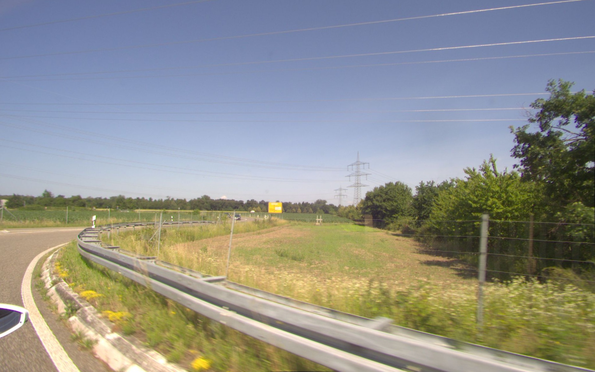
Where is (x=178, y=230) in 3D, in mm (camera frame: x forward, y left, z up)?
(24981, 9814, -3059)

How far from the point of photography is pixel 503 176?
18.4 m

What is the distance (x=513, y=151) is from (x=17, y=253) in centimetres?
1837

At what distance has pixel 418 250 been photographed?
75.0 ft

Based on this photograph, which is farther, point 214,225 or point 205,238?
point 214,225

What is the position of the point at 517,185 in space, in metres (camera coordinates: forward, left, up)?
(18.08, -13.04, 0.35)

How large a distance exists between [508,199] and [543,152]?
669cm

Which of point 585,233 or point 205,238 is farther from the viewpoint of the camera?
point 205,238

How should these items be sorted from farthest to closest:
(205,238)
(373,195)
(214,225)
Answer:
(373,195), (214,225), (205,238)

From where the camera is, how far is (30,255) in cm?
947

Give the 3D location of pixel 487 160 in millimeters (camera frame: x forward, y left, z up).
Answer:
(17937, -11169, 1773)

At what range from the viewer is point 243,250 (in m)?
19.2

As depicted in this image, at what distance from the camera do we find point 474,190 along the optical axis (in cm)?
2016

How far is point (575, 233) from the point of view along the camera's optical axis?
8.49 m

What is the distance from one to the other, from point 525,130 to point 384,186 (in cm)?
5260

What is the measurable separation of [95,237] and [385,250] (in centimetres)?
1781

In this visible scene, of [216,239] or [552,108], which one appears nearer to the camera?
[552,108]

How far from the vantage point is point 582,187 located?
10004mm

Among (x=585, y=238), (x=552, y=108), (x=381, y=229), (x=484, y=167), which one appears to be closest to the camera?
(x=585, y=238)

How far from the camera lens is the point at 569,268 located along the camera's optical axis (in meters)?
10.6

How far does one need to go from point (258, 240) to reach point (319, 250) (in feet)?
28.3

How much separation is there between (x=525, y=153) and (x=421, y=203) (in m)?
27.8

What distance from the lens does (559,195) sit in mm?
10432
